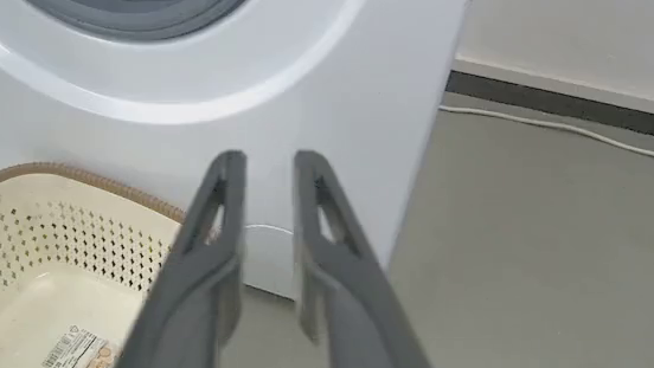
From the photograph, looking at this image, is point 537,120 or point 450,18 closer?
point 450,18

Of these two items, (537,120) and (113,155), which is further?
(537,120)

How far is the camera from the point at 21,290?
25.57 inches

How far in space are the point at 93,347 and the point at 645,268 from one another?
0.703m

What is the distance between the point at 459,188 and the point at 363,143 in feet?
1.401

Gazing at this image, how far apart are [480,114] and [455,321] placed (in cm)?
43.1

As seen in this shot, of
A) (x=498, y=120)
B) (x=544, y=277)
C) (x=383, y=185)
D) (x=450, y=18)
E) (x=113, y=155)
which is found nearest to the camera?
(x=450, y=18)

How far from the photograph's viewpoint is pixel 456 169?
920 mm

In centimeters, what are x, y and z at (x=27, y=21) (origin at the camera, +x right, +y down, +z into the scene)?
(-28.9, -15.7, 52.0)

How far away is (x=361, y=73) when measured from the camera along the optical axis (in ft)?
1.477

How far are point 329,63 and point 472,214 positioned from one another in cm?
47.1

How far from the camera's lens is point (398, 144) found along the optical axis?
48.7 centimetres

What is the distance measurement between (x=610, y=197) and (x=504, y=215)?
7.15 inches

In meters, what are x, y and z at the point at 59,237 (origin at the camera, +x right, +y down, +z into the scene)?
(-0.313, 0.064, 0.653)

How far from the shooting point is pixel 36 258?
2.157 feet

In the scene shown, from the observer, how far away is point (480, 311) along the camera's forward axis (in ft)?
2.425

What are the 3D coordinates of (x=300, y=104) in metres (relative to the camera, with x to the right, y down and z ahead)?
(-0.023, -0.067, 0.485)

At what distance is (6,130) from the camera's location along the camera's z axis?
60.3 cm

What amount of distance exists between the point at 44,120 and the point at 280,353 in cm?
36.1

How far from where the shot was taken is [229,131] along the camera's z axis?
524 mm

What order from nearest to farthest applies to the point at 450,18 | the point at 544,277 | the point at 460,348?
the point at 450,18 → the point at 460,348 → the point at 544,277

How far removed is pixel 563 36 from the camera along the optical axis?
3.114 feet

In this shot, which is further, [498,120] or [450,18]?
[498,120]
